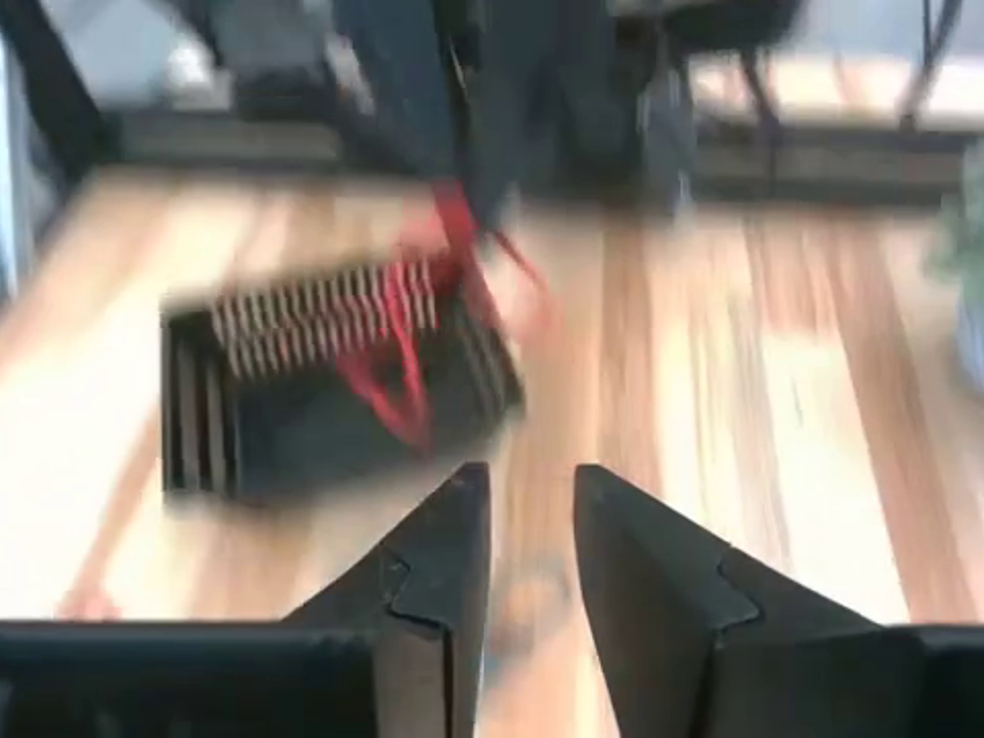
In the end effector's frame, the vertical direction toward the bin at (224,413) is down.
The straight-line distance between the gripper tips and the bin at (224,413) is 0.257 m.
